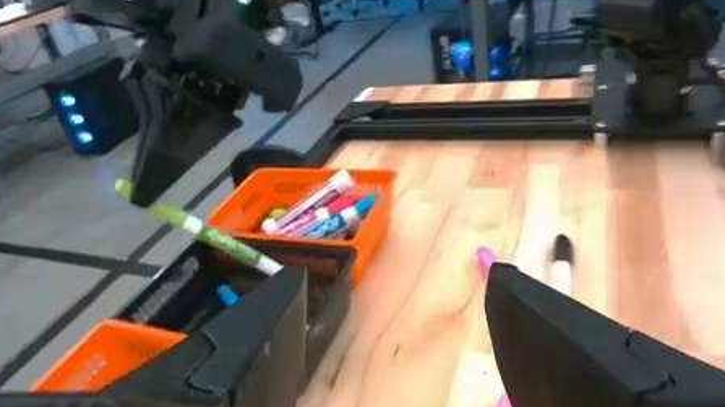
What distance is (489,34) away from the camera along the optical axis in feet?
6.062

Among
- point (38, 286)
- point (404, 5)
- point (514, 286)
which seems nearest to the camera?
point (514, 286)

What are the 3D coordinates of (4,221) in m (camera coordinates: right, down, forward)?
(-1.891, 0.094, 2.710)

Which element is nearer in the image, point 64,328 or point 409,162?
point 409,162

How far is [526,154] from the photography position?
0.574 meters

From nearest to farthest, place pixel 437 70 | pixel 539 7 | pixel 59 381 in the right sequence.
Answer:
pixel 59 381 < pixel 437 70 < pixel 539 7

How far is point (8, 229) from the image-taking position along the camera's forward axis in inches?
102.58

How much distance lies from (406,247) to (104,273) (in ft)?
6.501

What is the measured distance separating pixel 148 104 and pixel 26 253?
8.205 ft

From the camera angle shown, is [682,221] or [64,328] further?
[64,328]

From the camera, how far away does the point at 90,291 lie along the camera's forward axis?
79.72 inches

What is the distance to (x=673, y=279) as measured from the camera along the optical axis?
381mm

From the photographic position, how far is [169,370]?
6.3cm

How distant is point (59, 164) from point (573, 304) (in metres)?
3.744

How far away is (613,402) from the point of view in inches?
2.55

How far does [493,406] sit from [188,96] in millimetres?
256

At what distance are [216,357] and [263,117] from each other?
3348 mm

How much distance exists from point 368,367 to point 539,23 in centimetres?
300.5

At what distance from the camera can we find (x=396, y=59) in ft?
12.504

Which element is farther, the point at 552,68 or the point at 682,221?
the point at 552,68

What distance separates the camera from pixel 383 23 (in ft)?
15.457

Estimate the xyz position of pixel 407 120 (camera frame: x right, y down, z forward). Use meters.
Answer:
(0.058, -0.106, 0.672)

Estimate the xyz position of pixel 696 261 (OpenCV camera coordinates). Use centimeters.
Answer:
(24.7, 4.3, 39.1)
